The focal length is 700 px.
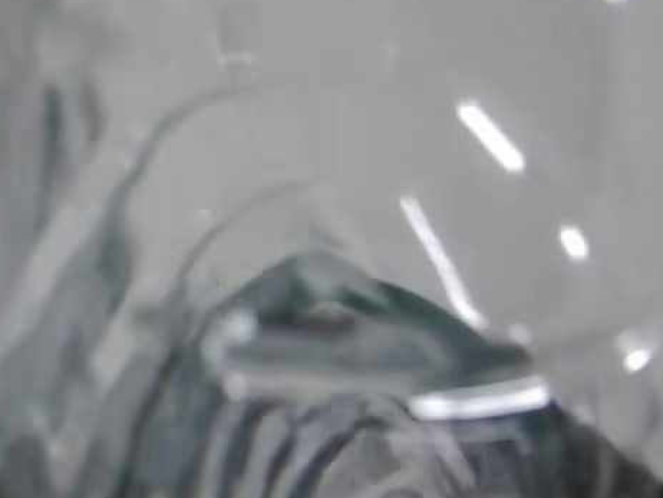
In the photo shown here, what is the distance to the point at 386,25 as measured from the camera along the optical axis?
365mm

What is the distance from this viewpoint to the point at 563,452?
0.087 meters

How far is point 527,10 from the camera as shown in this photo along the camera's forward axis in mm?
374

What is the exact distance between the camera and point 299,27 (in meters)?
0.356

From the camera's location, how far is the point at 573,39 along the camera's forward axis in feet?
1.233

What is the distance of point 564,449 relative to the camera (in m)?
0.088

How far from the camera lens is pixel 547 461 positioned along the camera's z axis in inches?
3.40

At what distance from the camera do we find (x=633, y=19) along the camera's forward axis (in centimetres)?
37.6

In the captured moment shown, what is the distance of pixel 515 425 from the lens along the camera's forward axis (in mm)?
95
